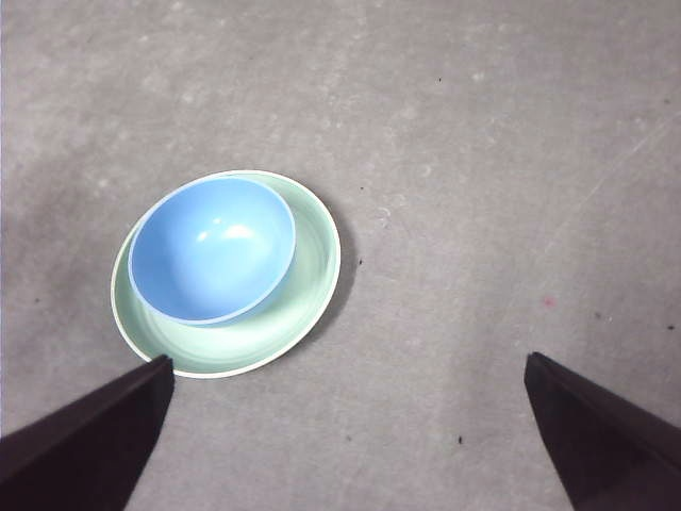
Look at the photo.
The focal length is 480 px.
* **greater camera distance (the bowl, the surface at column 134, row 80):** the surface at column 134, row 80
* **depth of the surface at column 101, row 111:** 0.559 m
* **plate pixel:** column 310, row 287
